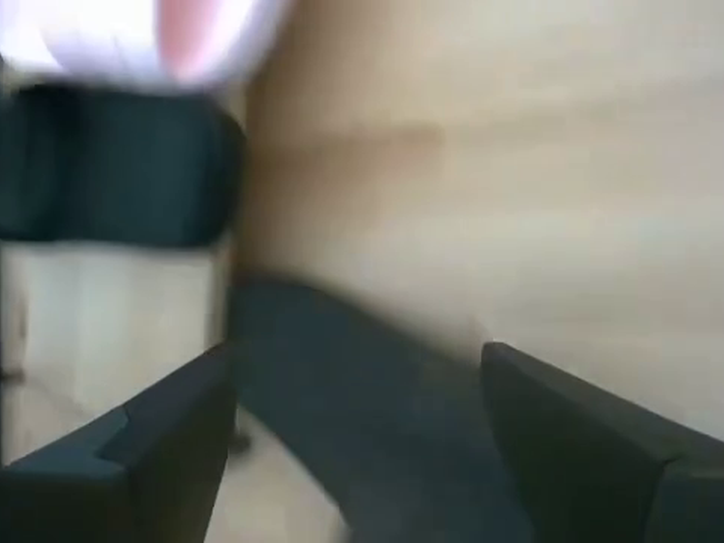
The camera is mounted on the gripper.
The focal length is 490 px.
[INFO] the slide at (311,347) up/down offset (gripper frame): down 72 mm
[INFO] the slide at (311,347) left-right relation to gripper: left
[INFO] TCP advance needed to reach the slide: 134 mm
